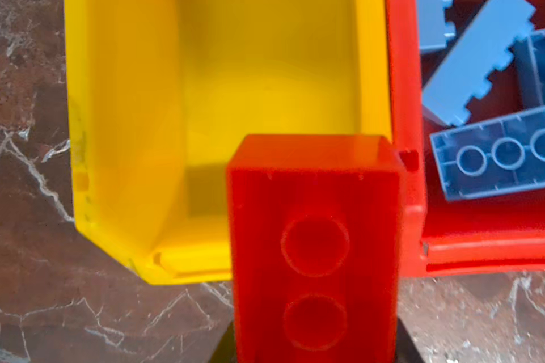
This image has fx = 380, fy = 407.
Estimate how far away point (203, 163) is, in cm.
22.0
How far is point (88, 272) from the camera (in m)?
0.23
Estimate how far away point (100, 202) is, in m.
0.15
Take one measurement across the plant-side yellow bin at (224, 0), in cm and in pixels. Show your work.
Real size ≈ 12.1 cm
Edge pixels: (66, 52), (385, 34)
Size in pixels = sqrt((385 - 66)^2 + (52 - 34)^2) = 320 px
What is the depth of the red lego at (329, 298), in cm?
6.1
